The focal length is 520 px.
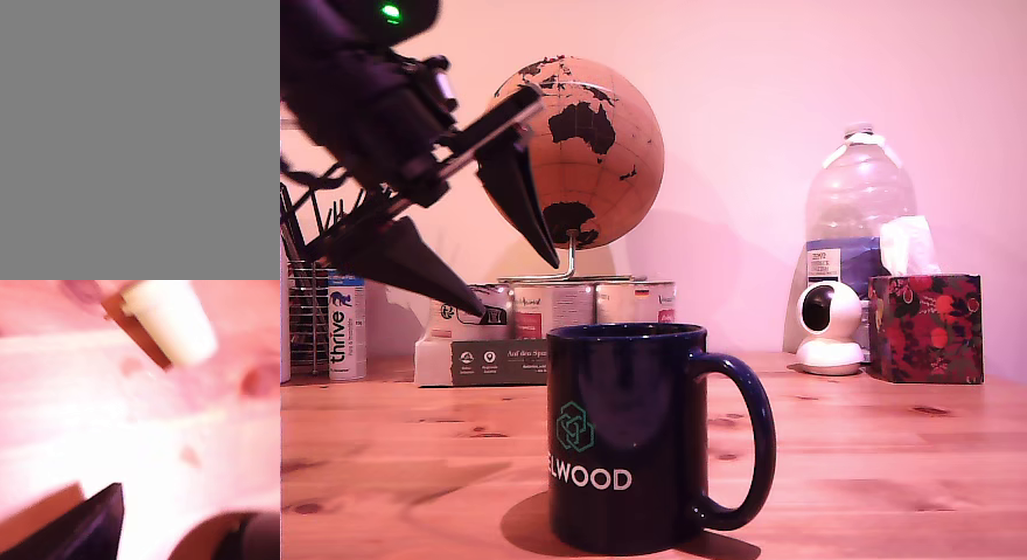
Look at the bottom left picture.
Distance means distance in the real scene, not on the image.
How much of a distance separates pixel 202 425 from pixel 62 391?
0.070 m

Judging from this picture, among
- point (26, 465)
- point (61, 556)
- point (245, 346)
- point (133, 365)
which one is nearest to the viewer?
point (61, 556)

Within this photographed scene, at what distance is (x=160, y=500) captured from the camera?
247mm

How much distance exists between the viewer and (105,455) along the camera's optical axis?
0.240 metres

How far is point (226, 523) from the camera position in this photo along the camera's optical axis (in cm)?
25.8

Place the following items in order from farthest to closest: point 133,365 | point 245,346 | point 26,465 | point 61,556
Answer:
1. point 245,346
2. point 133,365
3. point 26,465
4. point 61,556

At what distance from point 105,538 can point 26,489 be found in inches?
4.45

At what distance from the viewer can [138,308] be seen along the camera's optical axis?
233 mm

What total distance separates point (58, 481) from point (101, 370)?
0.053 metres

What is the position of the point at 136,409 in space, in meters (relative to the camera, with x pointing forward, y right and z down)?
(0.248, -0.002, -0.005)

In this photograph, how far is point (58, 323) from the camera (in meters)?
0.239

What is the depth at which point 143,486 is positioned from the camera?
24.5 cm

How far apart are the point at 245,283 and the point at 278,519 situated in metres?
0.129

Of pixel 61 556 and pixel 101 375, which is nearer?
pixel 61 556

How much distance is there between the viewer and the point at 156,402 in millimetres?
252

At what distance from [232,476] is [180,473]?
0.029 metres

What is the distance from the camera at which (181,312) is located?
0.231m

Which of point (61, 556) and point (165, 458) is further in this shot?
point (165, 458)

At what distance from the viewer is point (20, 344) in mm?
232

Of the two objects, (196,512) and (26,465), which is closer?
(26,465)

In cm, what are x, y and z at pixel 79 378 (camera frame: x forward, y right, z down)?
(24.0, -2.7, -1.9)

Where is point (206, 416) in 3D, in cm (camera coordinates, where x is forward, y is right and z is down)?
(26.1, 3.4, -0.2)

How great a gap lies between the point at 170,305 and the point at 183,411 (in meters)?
0.055
